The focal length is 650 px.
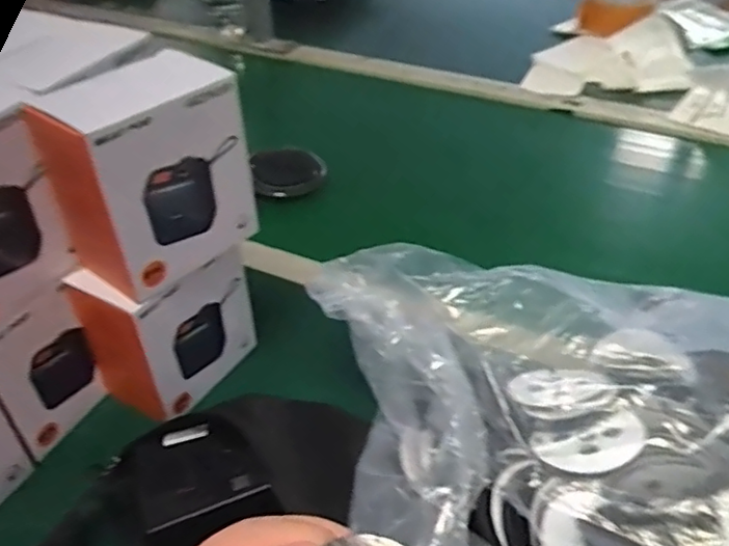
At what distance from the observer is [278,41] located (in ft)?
3.477

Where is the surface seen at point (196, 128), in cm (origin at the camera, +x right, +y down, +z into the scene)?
(-9.4, -8.1, 36.6)

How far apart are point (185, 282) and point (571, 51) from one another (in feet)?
2.507

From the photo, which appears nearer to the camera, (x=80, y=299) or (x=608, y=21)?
(x=80, y=299)

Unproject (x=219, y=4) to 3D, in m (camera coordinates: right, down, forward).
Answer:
(-0.241, -0.446, 1.083)

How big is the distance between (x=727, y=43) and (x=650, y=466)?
0.869 m

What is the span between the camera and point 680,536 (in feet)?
1.034

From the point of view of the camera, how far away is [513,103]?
869 millimetres

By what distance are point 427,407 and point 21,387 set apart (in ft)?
0.825

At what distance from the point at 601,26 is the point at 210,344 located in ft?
2.742

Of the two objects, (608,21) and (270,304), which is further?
(608,21)

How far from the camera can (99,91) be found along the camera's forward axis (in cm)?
37.4

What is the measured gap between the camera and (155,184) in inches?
14.26

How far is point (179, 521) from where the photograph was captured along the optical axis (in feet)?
1.090

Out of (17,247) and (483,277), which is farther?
(483,277)

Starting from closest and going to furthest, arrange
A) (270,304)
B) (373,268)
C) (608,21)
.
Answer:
(373,268), (270,304), (608,21)

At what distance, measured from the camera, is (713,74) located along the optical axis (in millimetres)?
816

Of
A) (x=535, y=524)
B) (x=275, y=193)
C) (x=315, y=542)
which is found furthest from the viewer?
(x=275, y=193)

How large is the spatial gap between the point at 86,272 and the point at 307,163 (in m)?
0.348

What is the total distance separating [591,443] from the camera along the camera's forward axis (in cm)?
36.0

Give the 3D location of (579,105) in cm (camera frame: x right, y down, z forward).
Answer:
(27.8, -21.7, 84.2)

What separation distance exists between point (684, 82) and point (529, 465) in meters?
0.695

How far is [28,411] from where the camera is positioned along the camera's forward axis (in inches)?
16.33
